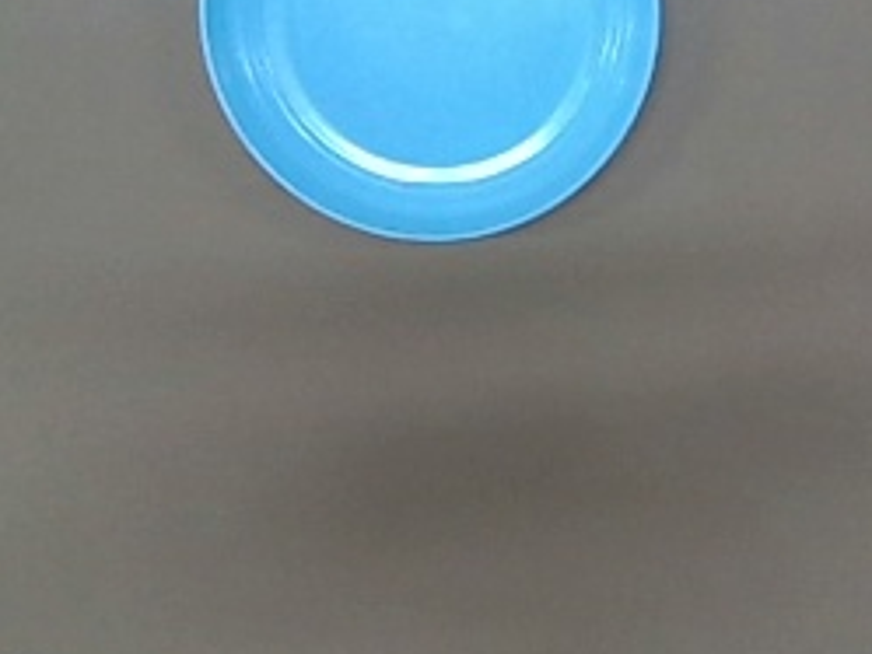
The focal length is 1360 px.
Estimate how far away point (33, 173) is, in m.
0.620
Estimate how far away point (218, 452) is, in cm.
64.3
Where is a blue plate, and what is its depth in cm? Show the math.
Location: (432, 1)
Edge pixels: (201, 10), (656, 10)
Size in pixels = 656 − 201 = 455 px
Actual size ≈ 19.7 cm
Depth = focal length × actual size ÷ size in pixels = 1360 × 19.7 ÷ 455 = 58.9 cm
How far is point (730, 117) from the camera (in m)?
0.617
